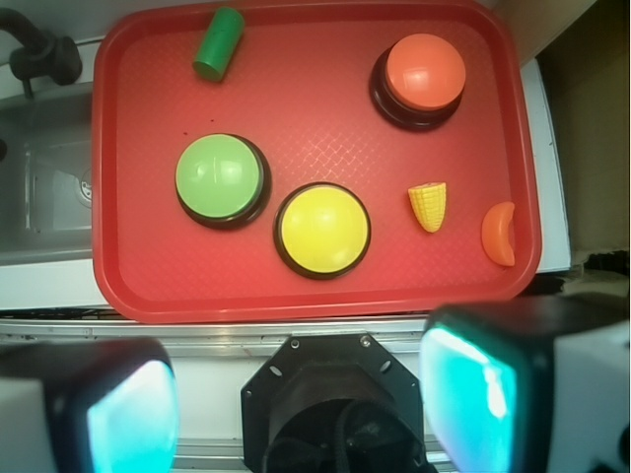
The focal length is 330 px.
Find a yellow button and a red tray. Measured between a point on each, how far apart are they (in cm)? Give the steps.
Yellow button: pixel (322, 228), depth ≈ 27.8 cm
Red tray: pixel (315, 297), depth ≈ 30.4 cm
Gap across the image ≈ 6.3 cm
Depth gap = 30.4 - 27.8 = 2.6 cm
Total distance = sqrt(gap across the image^2 + depth gap^2) = sqrt(6.3^2 + 2.6^2) = 6.8 cm
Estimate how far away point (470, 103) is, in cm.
31.9
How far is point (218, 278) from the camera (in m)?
0.305
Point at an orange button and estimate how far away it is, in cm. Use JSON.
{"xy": [425, 72], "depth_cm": 28.3}
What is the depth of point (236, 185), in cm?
28.3
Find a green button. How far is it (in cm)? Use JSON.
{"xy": [221, 178], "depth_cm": 28.3}
